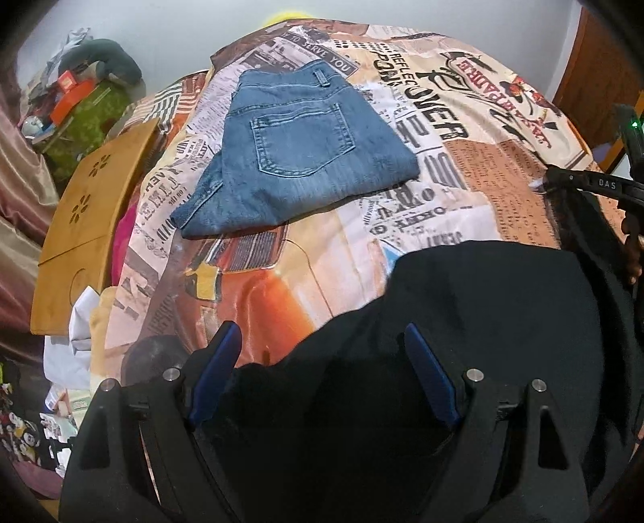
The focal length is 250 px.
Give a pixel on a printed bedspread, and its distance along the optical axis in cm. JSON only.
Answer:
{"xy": [483, 161], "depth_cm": 21.3}

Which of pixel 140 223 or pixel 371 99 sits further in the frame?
pixel 371 99

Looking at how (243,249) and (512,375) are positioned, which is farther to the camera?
(243,249)

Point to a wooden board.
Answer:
[89,209]

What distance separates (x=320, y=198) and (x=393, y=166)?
76mm

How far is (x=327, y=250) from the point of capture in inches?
7.97

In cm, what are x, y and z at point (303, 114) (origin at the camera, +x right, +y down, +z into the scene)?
(-2.6, -18.8, 28.2)

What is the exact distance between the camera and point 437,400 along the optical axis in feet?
0.234

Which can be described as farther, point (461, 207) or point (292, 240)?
point (292, 240)

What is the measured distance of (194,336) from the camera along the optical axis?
0.180 m

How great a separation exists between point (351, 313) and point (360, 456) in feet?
0.287

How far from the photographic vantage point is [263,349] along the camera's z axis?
7.06 inches

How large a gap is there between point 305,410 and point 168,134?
2.307 ft

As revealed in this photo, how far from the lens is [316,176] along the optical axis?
0.229 m

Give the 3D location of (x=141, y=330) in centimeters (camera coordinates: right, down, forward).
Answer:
(-15.1, 5.9, 16.0)

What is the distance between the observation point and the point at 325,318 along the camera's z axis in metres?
0.176

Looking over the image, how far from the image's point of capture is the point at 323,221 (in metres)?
0.235

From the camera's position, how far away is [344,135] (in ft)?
0.825

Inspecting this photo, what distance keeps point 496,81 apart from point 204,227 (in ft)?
1.854
